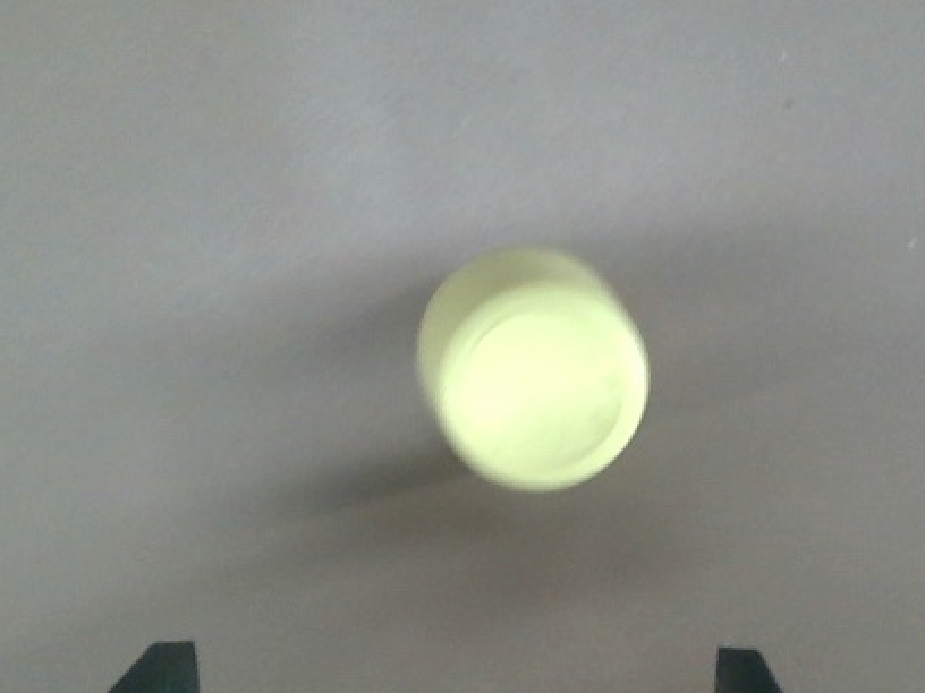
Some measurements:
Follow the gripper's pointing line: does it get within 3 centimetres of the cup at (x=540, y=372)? Nope.
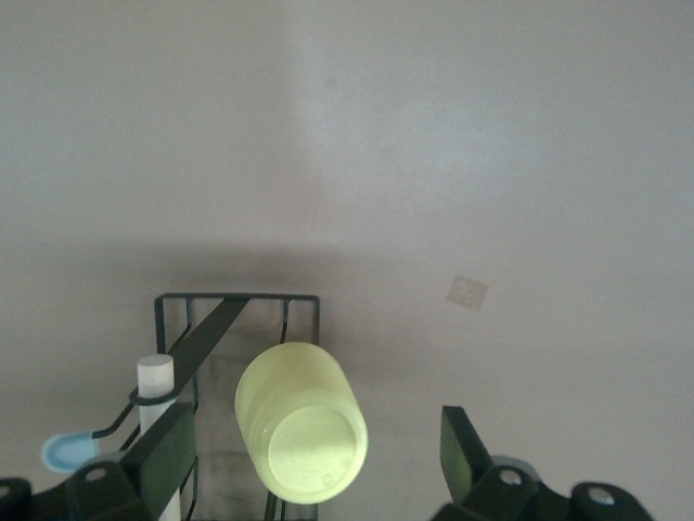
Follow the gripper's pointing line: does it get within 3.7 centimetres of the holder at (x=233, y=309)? Nope.
